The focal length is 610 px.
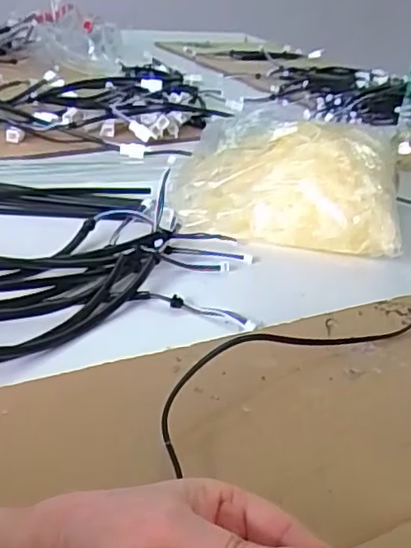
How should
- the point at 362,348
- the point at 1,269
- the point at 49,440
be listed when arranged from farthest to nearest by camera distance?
the point at 1,269 → the point at 362,348 → the point at 49,440

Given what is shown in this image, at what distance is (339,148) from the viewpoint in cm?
63.8

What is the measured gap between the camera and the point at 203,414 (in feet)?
1.25

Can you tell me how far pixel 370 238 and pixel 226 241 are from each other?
142mm

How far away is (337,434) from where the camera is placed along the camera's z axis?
383 mm

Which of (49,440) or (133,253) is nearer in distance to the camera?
(49,440)

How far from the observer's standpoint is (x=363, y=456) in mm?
367

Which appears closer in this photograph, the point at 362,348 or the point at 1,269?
the point at 362,348

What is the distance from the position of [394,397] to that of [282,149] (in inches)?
12.94

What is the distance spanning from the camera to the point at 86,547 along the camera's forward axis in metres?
0.21

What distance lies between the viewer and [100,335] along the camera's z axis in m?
0.47

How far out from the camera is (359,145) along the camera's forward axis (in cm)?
65.0

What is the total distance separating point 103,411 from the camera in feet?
1.27

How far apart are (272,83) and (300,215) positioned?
2.644 feet

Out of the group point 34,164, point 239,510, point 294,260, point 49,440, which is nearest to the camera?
point 239,510

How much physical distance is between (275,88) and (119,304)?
37.90 inches

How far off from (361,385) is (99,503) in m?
0.25

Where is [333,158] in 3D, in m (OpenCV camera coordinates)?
(0.128, -0.115, 0.629)

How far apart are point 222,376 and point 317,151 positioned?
1.005 feet

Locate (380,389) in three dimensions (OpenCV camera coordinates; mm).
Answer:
(123, 81, 423)

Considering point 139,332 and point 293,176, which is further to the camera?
point 293,176

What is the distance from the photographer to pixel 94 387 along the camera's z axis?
399 mm

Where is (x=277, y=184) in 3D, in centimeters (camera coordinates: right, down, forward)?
(7.3, -8.9, 63.3)
